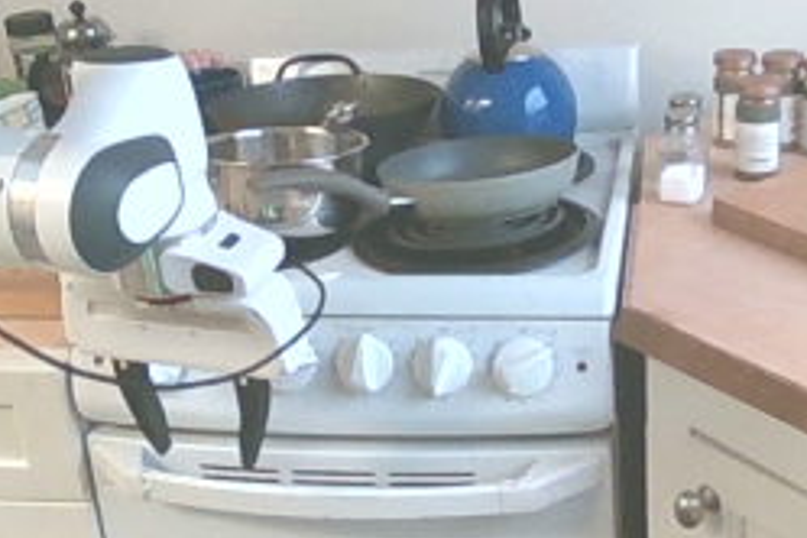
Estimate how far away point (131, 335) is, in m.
0.995
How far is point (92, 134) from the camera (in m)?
0.826
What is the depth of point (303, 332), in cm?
97.2
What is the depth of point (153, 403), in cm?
104.0
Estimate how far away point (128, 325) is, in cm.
99.1
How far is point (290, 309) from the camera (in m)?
0.954
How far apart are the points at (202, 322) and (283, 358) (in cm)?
7.0
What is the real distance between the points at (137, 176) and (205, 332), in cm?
18.0
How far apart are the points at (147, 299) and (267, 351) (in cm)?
9.8
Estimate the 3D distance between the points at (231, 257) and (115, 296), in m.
0.122
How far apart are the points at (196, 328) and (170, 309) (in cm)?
2.5
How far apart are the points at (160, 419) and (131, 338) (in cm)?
9.0
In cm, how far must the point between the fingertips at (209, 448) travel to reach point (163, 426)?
4.3
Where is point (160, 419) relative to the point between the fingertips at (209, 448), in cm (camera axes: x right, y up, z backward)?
-4.0, 2.4, 0.1
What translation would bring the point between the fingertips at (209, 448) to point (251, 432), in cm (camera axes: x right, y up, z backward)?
4.2, 1.9, 4.2
